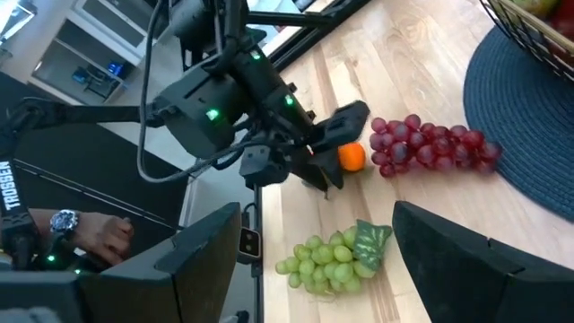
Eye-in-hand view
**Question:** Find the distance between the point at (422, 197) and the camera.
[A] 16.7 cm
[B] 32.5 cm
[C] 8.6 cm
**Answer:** [B]

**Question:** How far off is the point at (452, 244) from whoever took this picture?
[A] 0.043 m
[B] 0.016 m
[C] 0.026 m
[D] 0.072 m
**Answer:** [D]

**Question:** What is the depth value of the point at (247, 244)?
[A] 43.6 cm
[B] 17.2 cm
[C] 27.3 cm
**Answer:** [A]

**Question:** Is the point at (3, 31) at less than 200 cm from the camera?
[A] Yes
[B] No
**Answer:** [B]

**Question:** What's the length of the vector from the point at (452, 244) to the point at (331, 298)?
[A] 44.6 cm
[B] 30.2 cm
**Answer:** [B]

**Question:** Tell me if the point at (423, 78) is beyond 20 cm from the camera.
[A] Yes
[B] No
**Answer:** [A]

